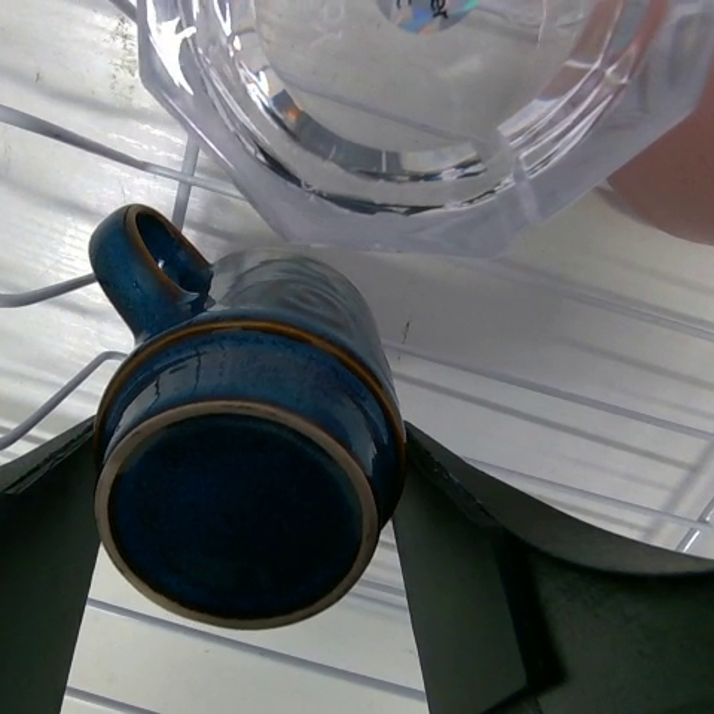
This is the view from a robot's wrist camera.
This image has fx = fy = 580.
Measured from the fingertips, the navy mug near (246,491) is five centimetres away.
